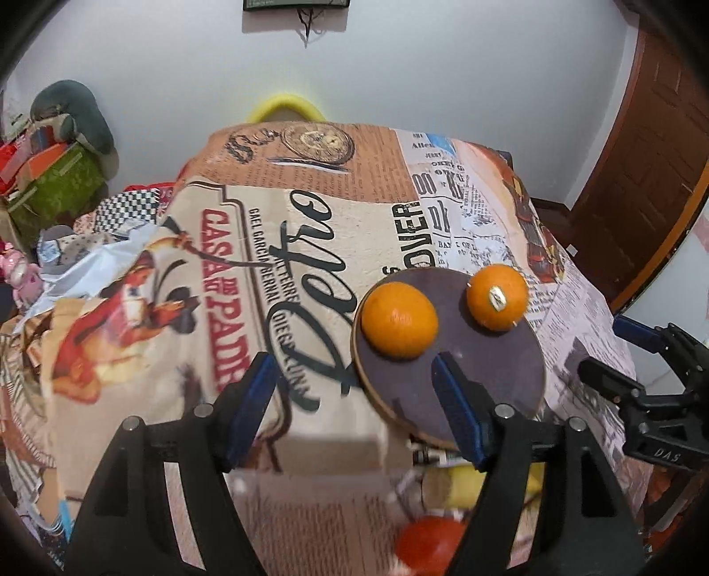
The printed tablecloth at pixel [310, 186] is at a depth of 35.8 centimeters.
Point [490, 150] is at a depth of 51.3 centimeters.
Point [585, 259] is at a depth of 138.3 centimeters.
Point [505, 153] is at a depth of 114.6 centimeters.
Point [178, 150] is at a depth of 96.5 centimeters.
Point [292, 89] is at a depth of 90.5 centimeters.
